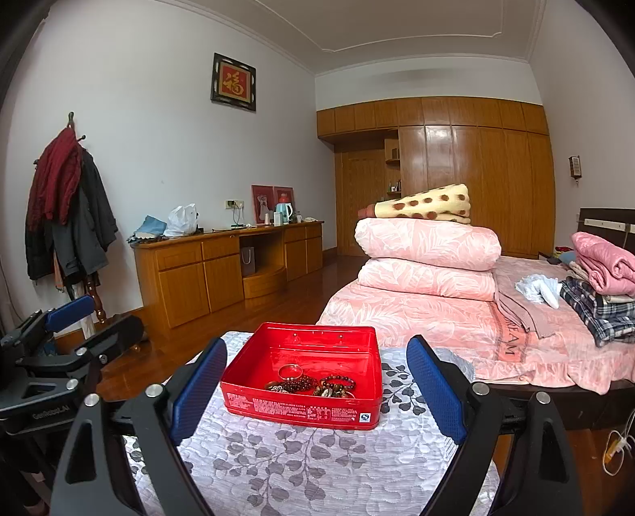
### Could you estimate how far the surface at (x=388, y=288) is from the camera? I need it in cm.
106.0

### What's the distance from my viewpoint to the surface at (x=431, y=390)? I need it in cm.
8.9

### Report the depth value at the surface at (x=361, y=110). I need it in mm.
3364

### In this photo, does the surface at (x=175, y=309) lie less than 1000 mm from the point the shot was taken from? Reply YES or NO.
NO

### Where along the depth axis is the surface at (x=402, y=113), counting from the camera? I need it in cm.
305.7

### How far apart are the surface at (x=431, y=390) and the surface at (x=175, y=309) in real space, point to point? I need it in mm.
1797

